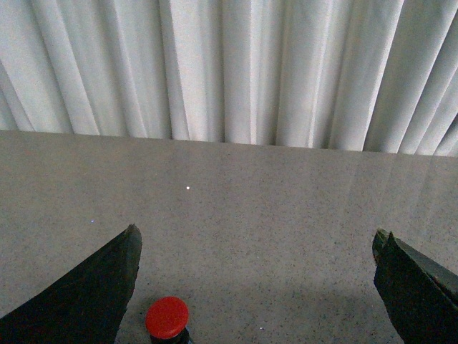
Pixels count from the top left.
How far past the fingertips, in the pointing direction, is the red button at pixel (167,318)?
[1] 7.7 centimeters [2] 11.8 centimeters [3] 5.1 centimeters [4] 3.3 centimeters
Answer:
1
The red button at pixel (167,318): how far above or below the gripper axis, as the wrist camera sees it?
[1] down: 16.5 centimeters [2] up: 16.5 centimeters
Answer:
1
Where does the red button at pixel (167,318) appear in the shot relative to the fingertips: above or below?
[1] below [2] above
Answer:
1
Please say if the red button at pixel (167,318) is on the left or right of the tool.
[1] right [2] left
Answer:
2
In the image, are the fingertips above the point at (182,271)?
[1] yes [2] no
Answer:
1
